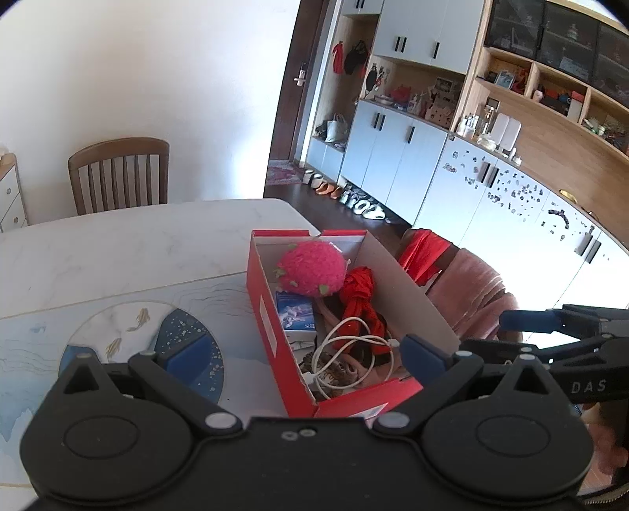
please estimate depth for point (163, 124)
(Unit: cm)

103.5 centimetres

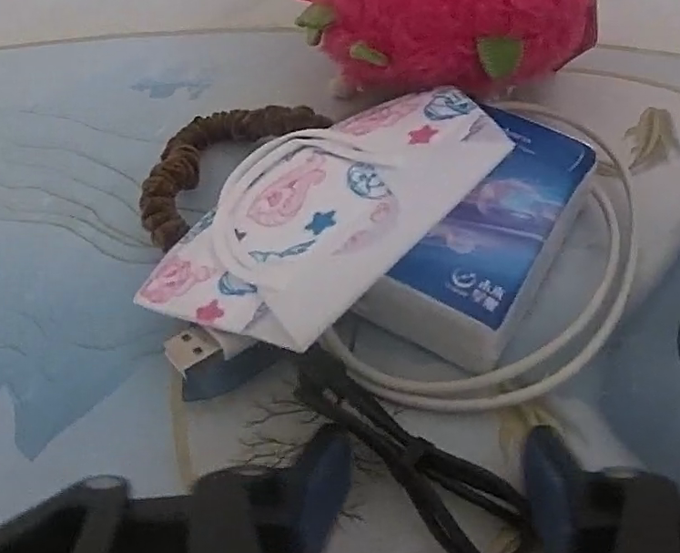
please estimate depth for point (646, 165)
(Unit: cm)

21.7 centimetres

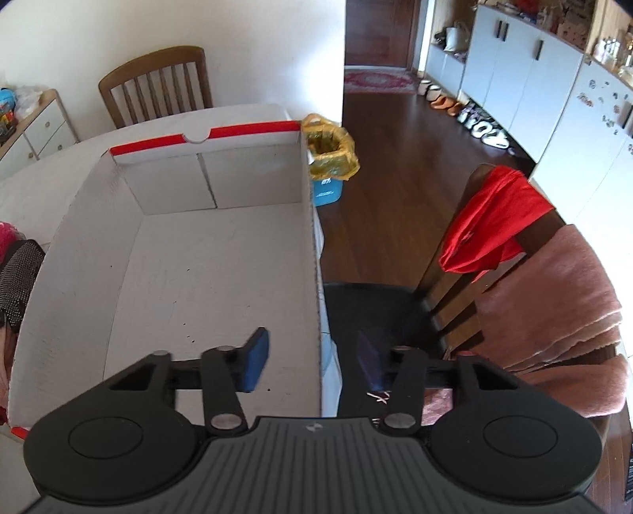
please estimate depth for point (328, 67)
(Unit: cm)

101.6 centimetres

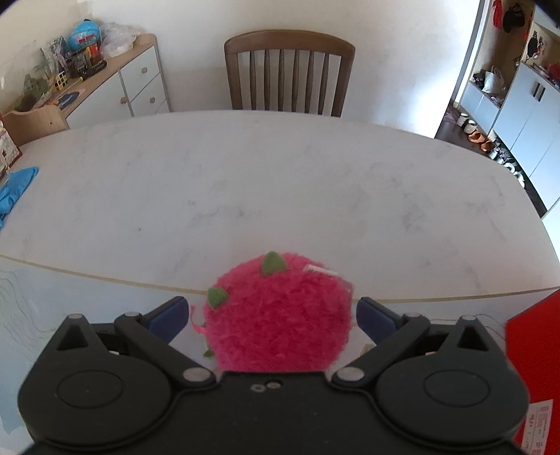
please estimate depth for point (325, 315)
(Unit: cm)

13.2 centimetres

